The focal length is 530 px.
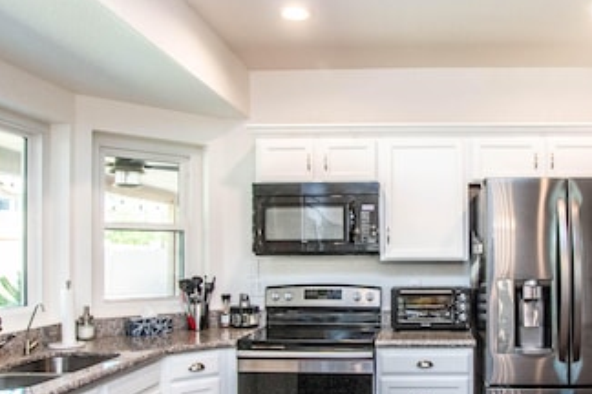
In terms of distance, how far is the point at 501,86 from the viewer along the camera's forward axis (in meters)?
3.41

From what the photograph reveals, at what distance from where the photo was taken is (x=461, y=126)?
10.1 feet

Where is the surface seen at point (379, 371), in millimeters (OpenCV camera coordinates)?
(457, 951, 2750)

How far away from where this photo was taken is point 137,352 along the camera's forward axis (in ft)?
8.83

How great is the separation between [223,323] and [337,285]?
30.2 inches

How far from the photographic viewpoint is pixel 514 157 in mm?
3011

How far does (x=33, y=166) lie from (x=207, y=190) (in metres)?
0.95

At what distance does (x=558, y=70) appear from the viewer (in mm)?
3327

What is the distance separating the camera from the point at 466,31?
2877 mm

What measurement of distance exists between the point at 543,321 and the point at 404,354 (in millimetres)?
761

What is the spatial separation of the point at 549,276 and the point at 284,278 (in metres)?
1.77

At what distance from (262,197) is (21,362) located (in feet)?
4.72

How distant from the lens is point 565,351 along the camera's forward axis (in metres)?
2.39

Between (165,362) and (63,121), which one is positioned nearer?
(165,362)

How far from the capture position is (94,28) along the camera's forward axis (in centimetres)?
232

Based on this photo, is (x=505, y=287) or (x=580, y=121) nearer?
(x=505, y=287)

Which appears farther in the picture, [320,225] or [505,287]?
[320,225]

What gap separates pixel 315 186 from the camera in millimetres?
3208

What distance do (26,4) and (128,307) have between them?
1901 mm

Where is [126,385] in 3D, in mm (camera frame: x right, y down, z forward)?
(-740, 872, 2532)

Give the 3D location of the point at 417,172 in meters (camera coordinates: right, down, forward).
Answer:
(0.75, -0.15, 3.15)
